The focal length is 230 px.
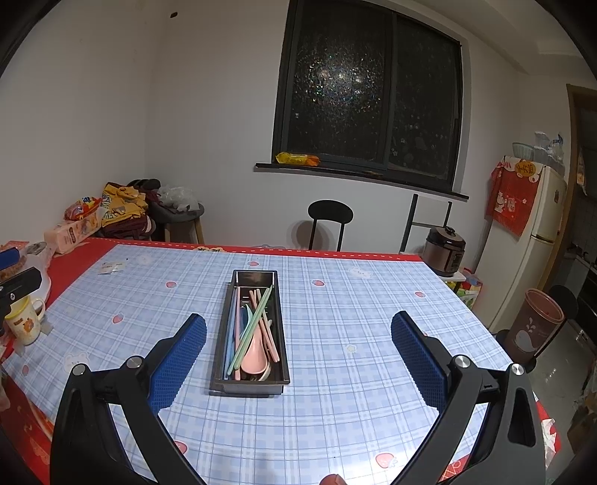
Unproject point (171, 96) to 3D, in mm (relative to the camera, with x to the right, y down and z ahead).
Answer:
(-780, -941, 1038)

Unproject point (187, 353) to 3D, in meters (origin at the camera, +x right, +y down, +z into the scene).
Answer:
(-0.046, 0.045, 0.082)

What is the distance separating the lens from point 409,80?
3.837 ft

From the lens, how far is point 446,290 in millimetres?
550

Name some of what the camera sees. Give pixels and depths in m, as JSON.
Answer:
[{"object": "long metal utensil tray", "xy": [249, 335], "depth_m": 0.337}, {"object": "pink spoon", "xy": [255, 354], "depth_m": 0.318}, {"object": "blue checked tablecloth", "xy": [335, 373], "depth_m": 0.318}]

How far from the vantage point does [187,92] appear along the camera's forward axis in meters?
1.044

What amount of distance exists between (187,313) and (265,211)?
3.454ft

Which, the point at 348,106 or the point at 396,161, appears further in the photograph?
the point at 396,161

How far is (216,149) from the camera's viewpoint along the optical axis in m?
1.220

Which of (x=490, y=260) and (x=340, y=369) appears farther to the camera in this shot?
(x=490, y=260)

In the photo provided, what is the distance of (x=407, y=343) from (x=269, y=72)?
146.1cm

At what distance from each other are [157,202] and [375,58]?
164.7 cm

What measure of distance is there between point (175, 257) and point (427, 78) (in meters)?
1.926

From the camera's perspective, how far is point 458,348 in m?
0.350

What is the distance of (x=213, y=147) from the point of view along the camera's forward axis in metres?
1.212

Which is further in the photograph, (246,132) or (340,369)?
(246,132)

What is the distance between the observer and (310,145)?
135.4 cm

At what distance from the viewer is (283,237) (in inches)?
58.12
